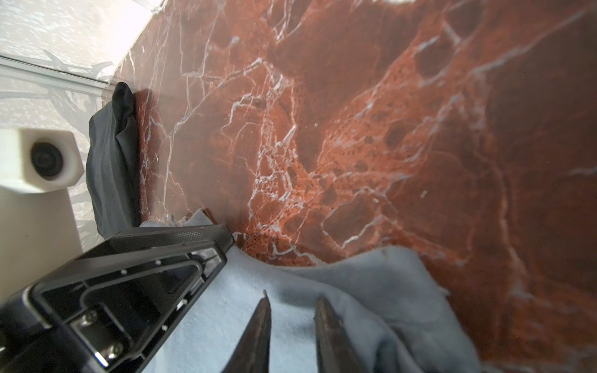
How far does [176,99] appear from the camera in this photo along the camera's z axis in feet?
0.70

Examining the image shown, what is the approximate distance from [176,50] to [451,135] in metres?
0.24

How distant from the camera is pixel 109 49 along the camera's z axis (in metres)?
0.40

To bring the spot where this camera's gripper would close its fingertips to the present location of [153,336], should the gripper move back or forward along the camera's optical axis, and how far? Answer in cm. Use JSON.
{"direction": "forward", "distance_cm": 1.8}

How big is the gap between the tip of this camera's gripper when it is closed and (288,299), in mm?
9

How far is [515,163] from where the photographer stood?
0.195ft

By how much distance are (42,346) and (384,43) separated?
0.641ft

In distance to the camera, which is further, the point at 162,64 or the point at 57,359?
the point at 162,64

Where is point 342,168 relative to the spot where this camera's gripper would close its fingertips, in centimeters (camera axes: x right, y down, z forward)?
(2.4, -5.9, 0.1)

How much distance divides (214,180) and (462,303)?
161 millimetres

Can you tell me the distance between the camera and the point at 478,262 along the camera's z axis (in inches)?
2.58

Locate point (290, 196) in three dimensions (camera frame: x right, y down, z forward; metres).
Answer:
(-0.001, 0.005, 0.117)

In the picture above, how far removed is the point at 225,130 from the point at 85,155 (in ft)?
2.07

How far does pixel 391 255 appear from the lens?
0.261 feet

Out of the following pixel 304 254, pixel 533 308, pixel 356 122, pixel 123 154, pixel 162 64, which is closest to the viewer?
pixel 533 308

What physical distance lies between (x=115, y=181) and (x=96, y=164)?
14.7 centimetres

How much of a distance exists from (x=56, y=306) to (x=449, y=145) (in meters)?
0.17

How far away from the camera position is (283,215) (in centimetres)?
12.0

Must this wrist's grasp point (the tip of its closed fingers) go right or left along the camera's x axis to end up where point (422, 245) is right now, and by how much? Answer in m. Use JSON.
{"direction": "right", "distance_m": 0.048}

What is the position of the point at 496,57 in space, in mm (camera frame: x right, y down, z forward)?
(60, -36, 61)

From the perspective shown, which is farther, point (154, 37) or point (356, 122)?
point (154, 37)

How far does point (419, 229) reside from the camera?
0.08m

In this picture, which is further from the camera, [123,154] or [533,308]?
[123,154]

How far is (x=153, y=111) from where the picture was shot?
0.26 metres

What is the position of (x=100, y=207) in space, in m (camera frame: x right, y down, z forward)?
(-0.385, 0.038, 0.425)

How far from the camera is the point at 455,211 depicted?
6.9 cm

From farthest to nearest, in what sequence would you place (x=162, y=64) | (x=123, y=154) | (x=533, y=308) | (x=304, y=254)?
(x=123, y=154) > (x=162, y=64) > (x=304, y=254) > (x=533, y=308)
